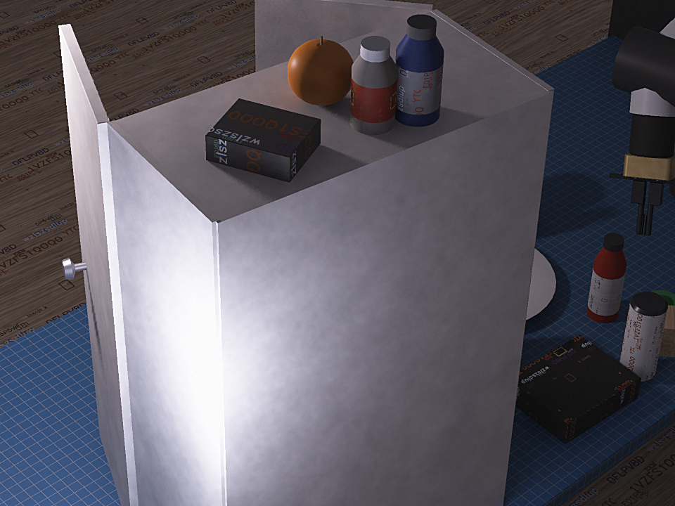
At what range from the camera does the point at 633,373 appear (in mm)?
2267

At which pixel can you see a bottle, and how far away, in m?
(373, 88), 1.602 m

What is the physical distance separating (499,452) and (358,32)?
22.36 inches

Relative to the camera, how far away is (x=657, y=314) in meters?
2.231

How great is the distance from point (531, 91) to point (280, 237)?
1.104ft

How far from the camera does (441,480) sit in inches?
78.24

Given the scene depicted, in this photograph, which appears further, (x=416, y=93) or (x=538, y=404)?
(x=538, y=404)

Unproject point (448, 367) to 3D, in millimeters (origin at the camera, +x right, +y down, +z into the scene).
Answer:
(131, 134, 1866)

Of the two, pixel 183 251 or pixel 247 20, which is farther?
pixel 247 20

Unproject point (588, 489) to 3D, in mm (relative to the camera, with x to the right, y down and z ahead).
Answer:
(505, 476, 3197)

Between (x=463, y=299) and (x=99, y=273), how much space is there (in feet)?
1.396

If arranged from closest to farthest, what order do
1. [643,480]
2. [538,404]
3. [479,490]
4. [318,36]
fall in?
[318,36] → [479,490] → [538,404] → [643,480]

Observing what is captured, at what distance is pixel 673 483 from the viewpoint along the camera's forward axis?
321.6cm

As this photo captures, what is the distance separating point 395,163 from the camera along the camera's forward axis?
5.312 ft

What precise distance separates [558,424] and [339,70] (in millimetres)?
769

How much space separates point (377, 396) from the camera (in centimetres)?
181.2

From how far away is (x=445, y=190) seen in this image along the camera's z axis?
169.0 cm

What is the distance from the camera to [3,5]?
15.373 feet
